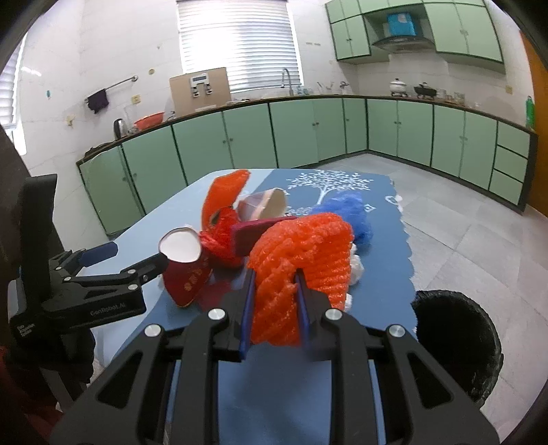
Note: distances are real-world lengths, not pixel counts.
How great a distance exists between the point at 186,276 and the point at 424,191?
1.798 m

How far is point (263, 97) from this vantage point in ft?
6.244

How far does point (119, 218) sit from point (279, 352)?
1807 mm

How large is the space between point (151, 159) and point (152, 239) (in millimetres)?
1317

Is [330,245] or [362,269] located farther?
[362,269]

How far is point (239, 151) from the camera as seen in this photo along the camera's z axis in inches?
68.41

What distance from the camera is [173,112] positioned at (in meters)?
1.639

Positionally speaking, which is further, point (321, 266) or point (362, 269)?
point (362, 269)

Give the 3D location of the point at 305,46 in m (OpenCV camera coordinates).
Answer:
(0.376, -2.265, 1.927)

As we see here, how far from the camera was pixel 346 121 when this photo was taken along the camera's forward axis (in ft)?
6.869

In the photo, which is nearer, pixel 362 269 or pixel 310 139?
pixel 362 269

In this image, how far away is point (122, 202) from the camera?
1362mm

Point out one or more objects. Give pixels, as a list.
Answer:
- orange foam net (301, 253)
- black bin (456, 342)
- dark red sponge (257, 229)

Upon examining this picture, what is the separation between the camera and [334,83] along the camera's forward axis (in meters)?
2.319

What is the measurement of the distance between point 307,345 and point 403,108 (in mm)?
2474

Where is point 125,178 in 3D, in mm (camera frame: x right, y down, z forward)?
(-1168, -354, 1300)

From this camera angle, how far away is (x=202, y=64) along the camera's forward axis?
1602mm

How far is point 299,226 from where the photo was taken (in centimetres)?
12.5
